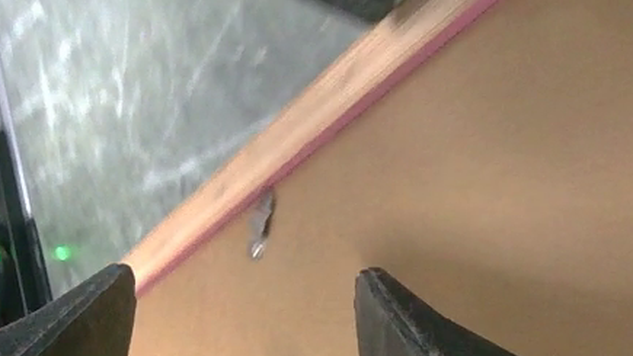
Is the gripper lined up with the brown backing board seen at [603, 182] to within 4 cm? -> nope
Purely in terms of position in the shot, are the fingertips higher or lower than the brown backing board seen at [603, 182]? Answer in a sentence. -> In the shot, the fingertips appear lower than the brown backing board seen at [603, 182].
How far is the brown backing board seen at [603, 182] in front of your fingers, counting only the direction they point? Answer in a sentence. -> Projected onto the approach axis, the distance from the fingertips to the brown backing board seen at [603, 182] comes to 0.6 cm.
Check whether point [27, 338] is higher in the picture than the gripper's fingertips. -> Nope.
